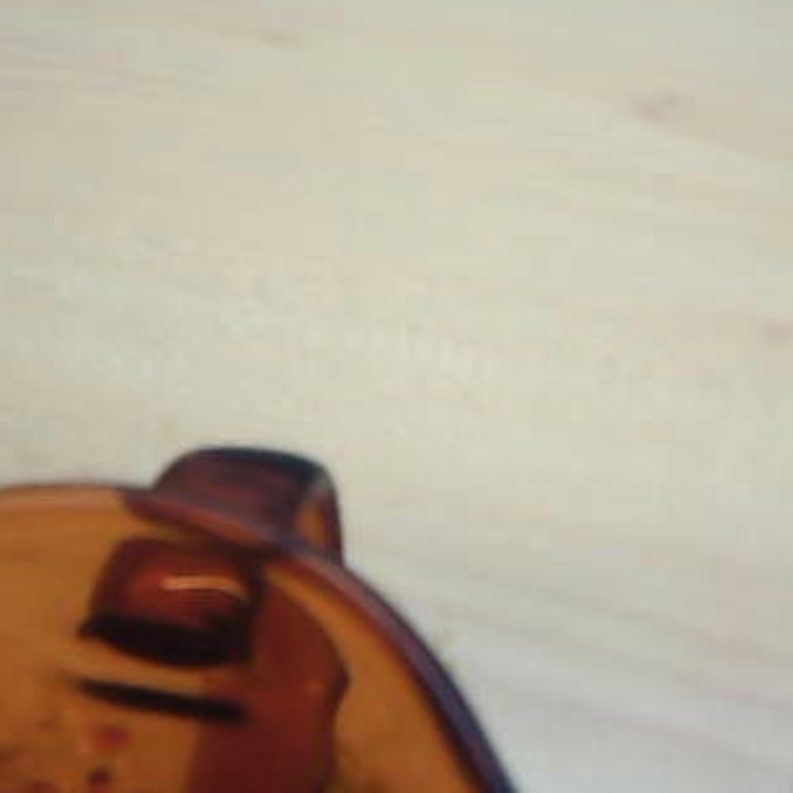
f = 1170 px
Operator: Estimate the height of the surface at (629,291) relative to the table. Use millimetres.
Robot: 0 mm
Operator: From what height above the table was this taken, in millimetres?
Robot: 128 mm
